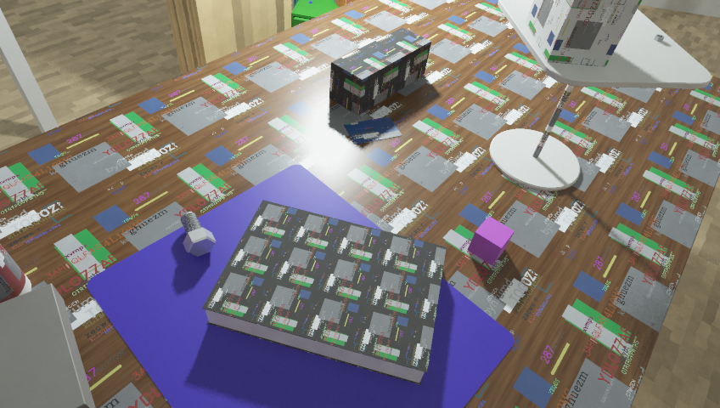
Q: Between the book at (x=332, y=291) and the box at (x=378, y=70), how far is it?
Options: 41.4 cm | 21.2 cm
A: 41.4 cm
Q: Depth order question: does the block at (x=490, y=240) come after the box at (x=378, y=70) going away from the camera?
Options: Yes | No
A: No
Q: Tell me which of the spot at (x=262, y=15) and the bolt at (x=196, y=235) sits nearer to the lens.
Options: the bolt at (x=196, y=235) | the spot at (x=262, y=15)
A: the bolt at (x=196, y=235)
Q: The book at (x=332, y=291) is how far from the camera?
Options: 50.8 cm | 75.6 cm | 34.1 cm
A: 50.8 cm
